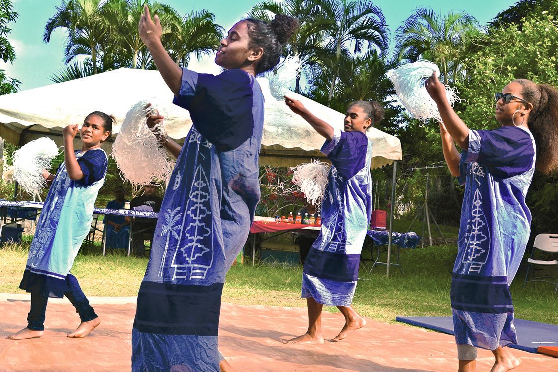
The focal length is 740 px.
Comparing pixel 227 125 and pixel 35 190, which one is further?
pixel 35 190

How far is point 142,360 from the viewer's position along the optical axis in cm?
268

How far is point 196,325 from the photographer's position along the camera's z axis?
8.93ft

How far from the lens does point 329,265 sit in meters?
5.08

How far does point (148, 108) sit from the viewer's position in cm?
328

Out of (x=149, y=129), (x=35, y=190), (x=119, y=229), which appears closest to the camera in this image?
(x=149, y=129)

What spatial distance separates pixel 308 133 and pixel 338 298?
6.18 meters

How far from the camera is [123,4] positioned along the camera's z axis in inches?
935

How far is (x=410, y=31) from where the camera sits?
27.2 meters

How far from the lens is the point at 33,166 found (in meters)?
5.72

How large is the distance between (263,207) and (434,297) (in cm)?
666

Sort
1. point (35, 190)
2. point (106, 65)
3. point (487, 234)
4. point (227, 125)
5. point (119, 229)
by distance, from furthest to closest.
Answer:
point (106, 65), point (119, 229), point (35, 190), point (487, 234), point (227, 125)

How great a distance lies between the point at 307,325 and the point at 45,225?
89.6 inches

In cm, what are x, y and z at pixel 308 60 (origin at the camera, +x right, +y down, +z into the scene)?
(99, -421, 2505)

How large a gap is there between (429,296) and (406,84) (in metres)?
5.30

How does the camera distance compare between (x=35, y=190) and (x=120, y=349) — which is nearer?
(x=120, y=349)

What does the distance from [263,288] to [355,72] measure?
17134 millimetres

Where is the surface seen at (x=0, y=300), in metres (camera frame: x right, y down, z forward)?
(-2.21, 0.91, 5.83)

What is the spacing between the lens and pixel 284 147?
11.3 m

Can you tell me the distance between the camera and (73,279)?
4.60 m

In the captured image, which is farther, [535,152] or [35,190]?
[35,190]

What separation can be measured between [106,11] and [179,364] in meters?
21.9

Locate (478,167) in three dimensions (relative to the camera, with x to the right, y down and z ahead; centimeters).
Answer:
(109, -10, 407)
